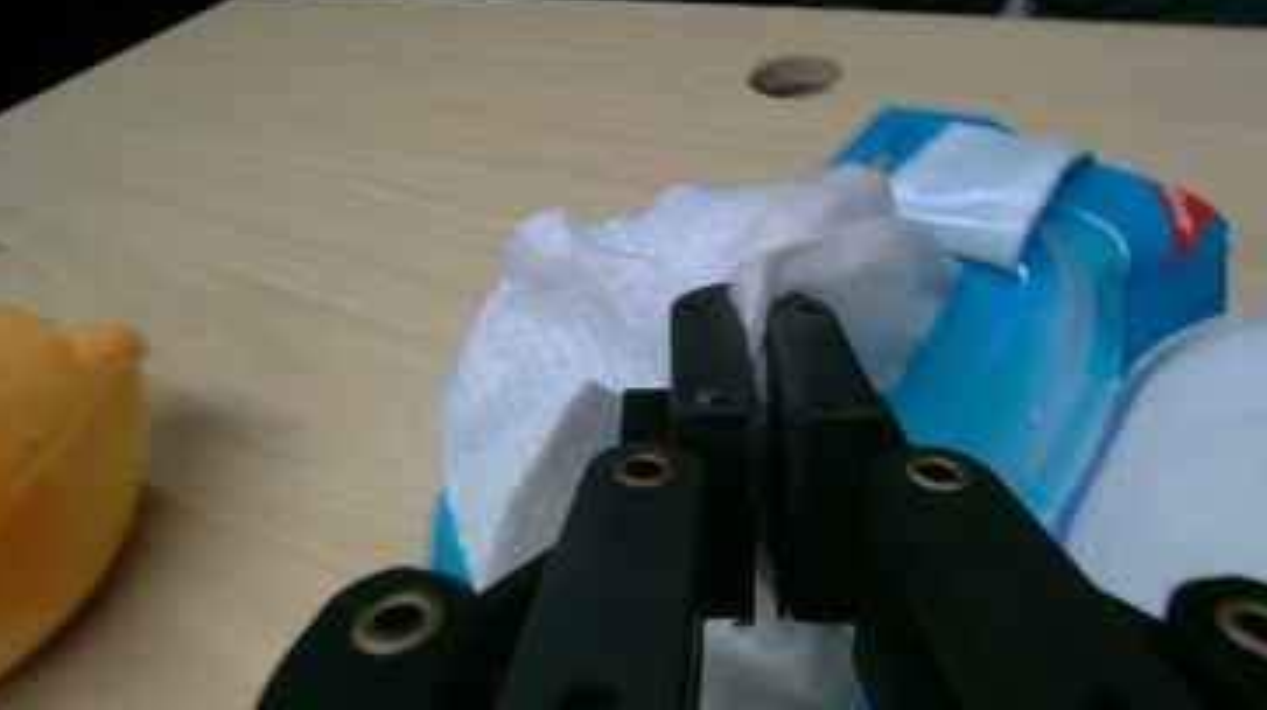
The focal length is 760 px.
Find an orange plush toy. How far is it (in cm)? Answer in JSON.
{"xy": [36, 414], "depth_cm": 20.1}
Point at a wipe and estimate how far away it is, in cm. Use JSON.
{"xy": [568, 337], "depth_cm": 11.9}
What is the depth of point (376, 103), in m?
0.47
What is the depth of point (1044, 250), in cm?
17.8
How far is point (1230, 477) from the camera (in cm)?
13.6
